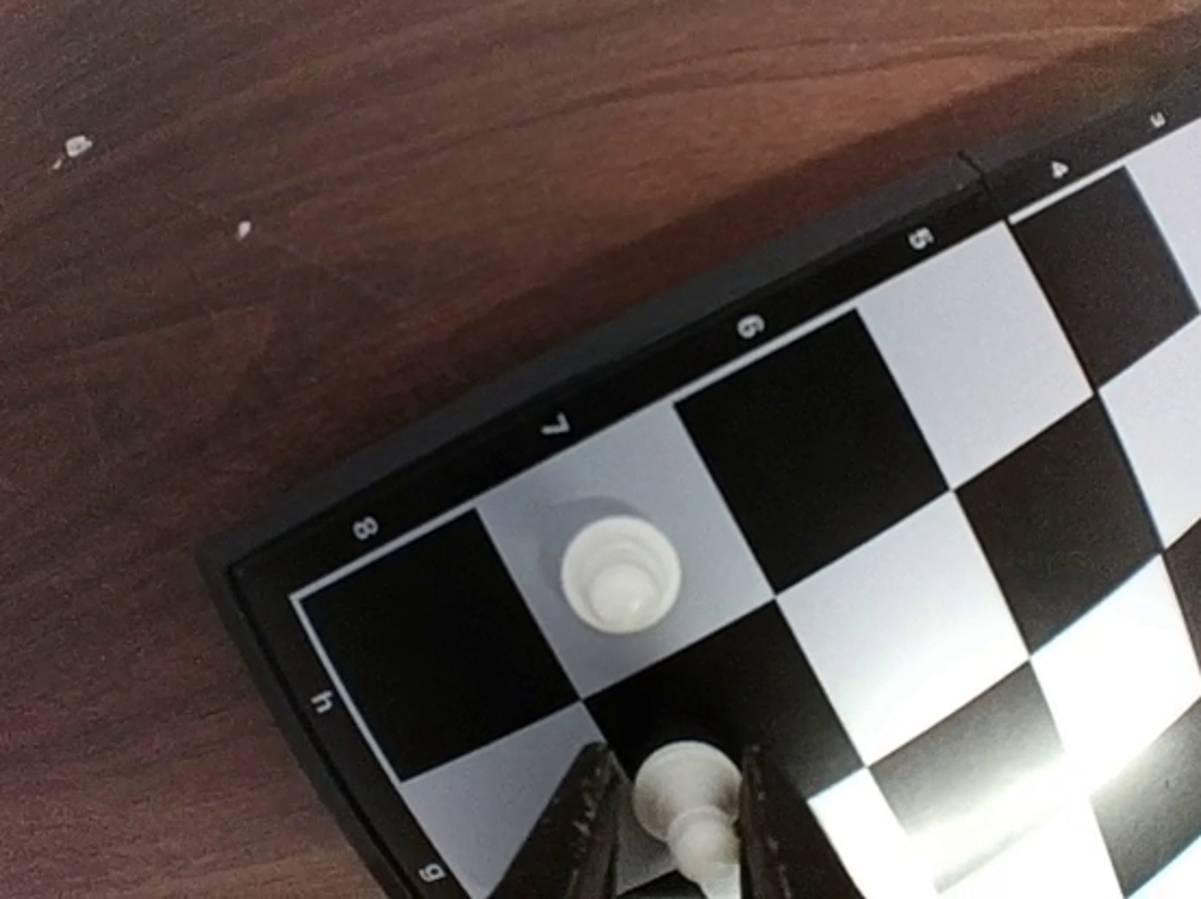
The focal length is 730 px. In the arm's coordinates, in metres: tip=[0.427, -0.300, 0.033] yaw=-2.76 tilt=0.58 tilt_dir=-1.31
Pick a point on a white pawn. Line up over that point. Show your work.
White pawn: at (689, 780)
Spot straight below the gripper: (679, 776)
Error right in the image ≈ 0.001 m
Error up in the image ≈ 0.001 m
Image right, in the arm's axes = (cos(yaw), sin(yaw)) = (cos(-2.76), sin(-2.76)) = (-0.928, -0.372)
Image up, in the arm's axes = (-sin(yaw), cos(yaw)) = (0.372, -0.928)
Move = error right · image right + error up · image up = 0.001 · (-0.928, -0.372) + 0.001 · (0.372, -0.928) = (-0.001, -0.001) m
New position = tip + move = (0.427, -0.300) + (-0.001, -0.001) = (0.426, -0.301) m
Distance to move = √((-0.001)² + (-0.001)²) = 0.001 m
Already lined up (within 0.02 m)? 0.001 < 0.02, so yes
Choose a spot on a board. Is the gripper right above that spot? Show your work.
Board: at (984, 454)
Spot straight below the gripper: (679, 776)
Error right in the image ≈ 0.048 m
Error up in the image ≈ 0.047 m
Image right, in the arm's axes = (cos(yaw), sin(yaw)) = (cos(-2.76), sin(-2.76)) = (-0.928, -0.372)
Image up, in the arm's axes = (-sin(yaw), cos(yaw)) = (0.372, -0.928)
Move = error right · image right + error up · image up = 0.048 · (-0.928, -0.372) + 0.047 · (0.372, -0.928) = (-0.027, -0.061) m
New position = tip + move = (0.427, -0.300) + (-0.027, -0.061) = (0.400, -0.361) m
Distance to move = √((-0.027)² + (-0.061)²) = 0.067 m
Lined up (within 0.02 m)? 0.067 ≥ 0.02, so no
